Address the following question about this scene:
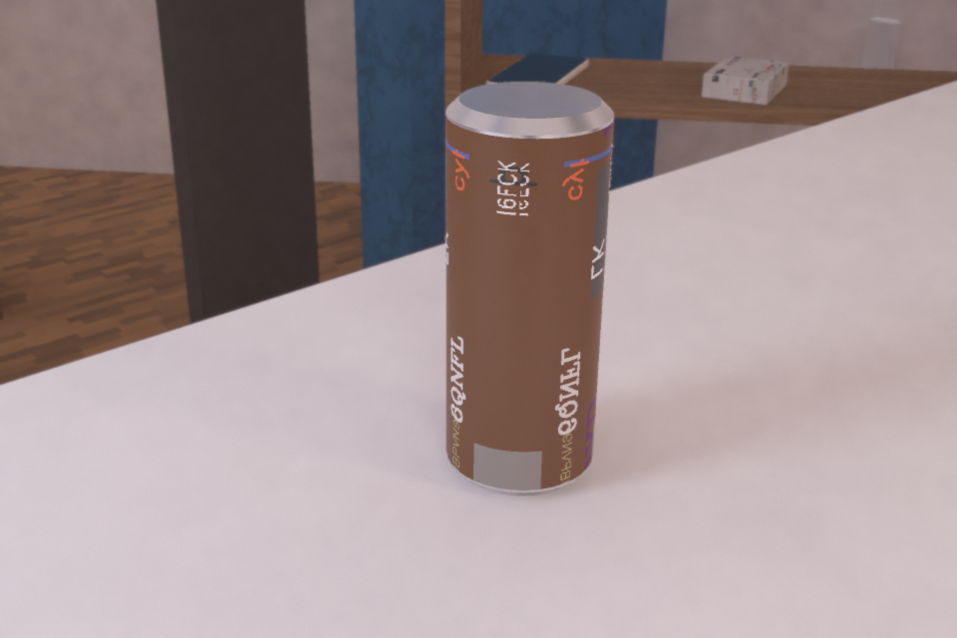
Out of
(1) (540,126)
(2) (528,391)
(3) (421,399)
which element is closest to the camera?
(1) (540,126)

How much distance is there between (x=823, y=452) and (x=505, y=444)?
0.126 m

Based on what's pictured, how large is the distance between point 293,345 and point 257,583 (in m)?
0.163

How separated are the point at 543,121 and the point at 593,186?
0.028 meters

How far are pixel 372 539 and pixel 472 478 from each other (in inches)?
1.70

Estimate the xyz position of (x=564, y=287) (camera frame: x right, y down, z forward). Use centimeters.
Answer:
(2.7, -1.0, 36.5)

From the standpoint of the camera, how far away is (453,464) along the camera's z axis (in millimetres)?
408

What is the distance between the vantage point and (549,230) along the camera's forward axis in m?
0.355

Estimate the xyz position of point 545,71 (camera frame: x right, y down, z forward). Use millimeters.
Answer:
(76, -281, 1311)

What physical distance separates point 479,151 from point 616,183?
6.688 feet

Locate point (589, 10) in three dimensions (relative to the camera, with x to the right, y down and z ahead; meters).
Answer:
(0.205, -0.570, 2.134)

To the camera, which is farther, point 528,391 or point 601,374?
point 601,374

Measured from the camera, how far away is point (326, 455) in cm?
42.3

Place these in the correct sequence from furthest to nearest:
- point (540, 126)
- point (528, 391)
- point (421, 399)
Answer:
1. point (421, 399)
2. point (528, 391)
3. point (540, 126)

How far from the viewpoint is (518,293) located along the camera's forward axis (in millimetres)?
363

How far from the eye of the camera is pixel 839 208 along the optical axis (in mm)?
669

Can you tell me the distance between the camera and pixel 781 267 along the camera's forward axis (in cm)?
58.8

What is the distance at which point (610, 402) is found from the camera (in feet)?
1.513

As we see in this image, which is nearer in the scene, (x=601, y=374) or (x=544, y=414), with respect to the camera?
(x=544, y=414)

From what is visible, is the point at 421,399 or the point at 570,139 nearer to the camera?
the point at 570,139

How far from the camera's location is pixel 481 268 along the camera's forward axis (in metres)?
0.364

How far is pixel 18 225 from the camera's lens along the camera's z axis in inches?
102.67

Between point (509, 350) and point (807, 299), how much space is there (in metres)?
0.234
